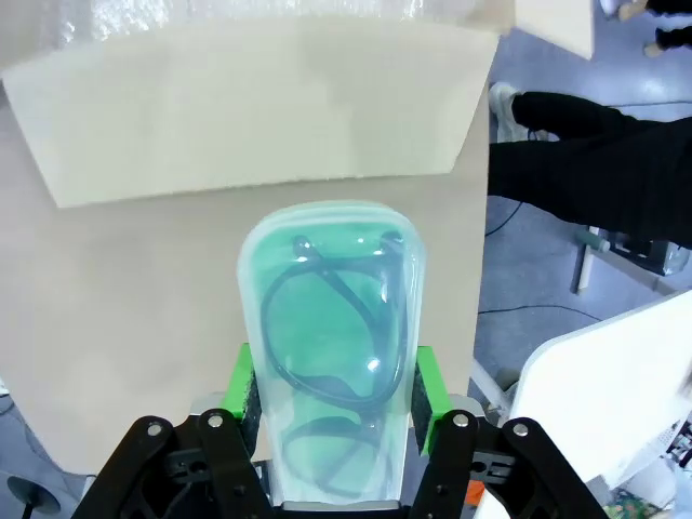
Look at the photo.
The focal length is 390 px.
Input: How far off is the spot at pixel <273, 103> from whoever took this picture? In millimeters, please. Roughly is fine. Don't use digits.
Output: Two hundred thirty-nine millimetres.
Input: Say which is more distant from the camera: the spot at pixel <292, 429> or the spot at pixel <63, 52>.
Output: The spot at pixel <63, 52>.
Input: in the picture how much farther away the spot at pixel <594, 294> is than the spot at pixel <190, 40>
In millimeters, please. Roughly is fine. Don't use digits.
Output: One thousand four hundred fifty-eight millimetres.
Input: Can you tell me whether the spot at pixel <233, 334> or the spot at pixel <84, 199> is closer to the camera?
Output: The spot at pixel <84, 199>.
